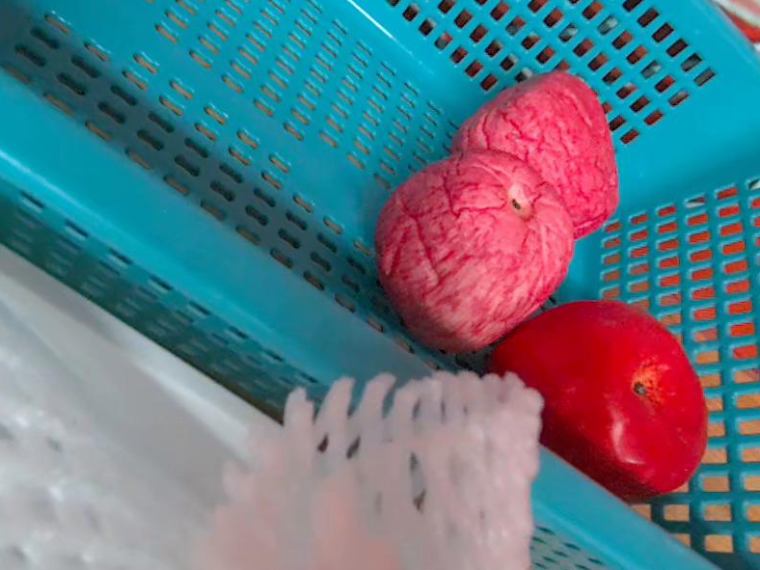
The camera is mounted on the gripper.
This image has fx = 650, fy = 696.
(1) With the camera held level facing south, which way from centre lies the bare red apple at pixel (604, 362), west or east?
Solution: west
(2) If the photo were cut vertically halfway between the bare red apple at pixel (604, 362) and the bare pink apple at pixel (475, 245), would the bare red apple at pixel (604, 362) be on the right or left piece?
Solution: right
